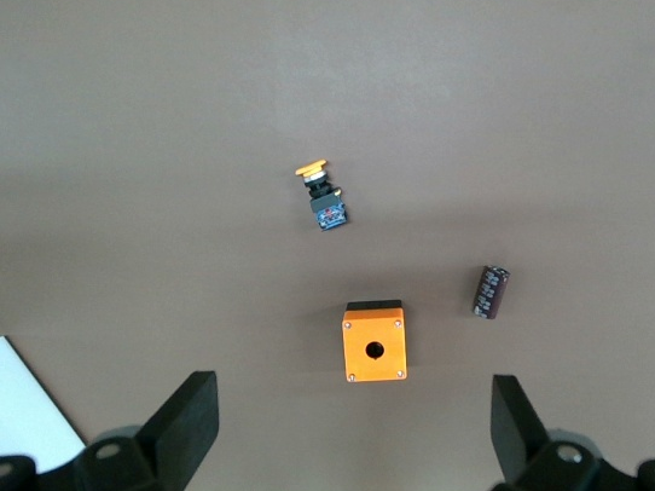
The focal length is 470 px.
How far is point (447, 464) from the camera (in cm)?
64.2
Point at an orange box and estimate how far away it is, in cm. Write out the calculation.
Pixel: (375, 323)
Edges: (372, 301), (376, 380)
Size in the image = √((376 − 372)² + (380 − 301)²) = 79 px
True size ≈ 9.6 cm
Distance = focal length × true size / size in the image = 470 × 9.6 / 79 = 57.1 cm
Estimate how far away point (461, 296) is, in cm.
60.2
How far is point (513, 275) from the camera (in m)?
0.60
